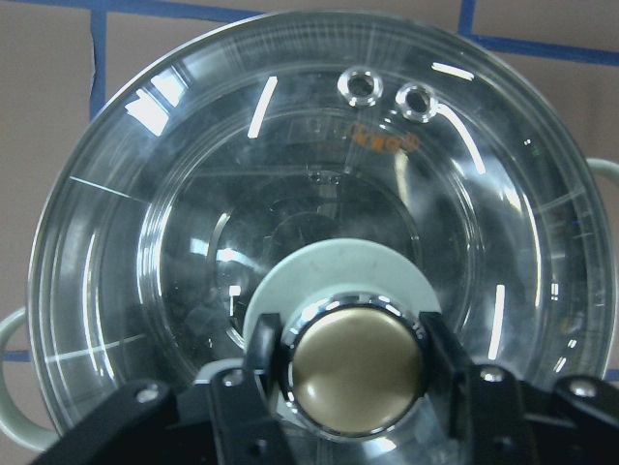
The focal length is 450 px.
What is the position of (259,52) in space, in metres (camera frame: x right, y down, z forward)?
(-0.023, -0.070, 0.177)

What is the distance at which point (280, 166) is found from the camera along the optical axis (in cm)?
19.6

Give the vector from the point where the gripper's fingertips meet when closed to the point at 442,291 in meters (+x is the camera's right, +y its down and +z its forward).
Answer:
(0.045, -0.012, 0.043)

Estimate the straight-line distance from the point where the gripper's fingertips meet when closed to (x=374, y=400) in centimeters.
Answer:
3.3

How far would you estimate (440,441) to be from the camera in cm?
8.8

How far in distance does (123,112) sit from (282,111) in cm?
6.2

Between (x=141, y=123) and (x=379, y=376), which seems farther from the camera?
(x=141, y=123)

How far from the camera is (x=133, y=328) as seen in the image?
0.629ft

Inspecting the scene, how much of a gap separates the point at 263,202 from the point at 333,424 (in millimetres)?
101

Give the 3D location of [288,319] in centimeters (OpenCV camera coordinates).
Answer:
(-0.9, 2.8, 14.6)

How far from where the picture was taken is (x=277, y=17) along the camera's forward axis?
0.172m

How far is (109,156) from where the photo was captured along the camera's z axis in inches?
6.88

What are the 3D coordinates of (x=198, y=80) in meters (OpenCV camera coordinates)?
(-0.047, -0.059, 0.178)

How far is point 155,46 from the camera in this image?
29.2cm

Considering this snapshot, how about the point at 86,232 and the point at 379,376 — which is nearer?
the point at 379,376

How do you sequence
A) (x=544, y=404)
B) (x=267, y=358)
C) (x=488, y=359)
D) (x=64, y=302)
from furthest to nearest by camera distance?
(x=488, y=359) > (x=64, y=302) > (x=267, y=358) > (x=544, y=404)

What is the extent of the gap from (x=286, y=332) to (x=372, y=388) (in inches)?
1.15

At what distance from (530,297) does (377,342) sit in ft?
0.318

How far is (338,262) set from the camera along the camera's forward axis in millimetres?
148

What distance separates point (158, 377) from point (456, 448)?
0.151m

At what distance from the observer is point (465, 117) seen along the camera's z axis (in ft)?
0.598

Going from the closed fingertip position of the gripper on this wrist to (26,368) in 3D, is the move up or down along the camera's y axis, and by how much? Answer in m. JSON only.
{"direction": "down", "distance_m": 0.057}

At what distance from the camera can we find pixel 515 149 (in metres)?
0.181

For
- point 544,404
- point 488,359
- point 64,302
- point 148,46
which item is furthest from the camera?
point 148,46

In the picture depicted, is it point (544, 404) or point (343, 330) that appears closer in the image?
point (544, 404)

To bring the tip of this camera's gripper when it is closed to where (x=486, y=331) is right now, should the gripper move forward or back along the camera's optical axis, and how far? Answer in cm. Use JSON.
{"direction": "forward", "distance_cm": 3.9}

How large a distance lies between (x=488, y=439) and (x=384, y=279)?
0.072 meters
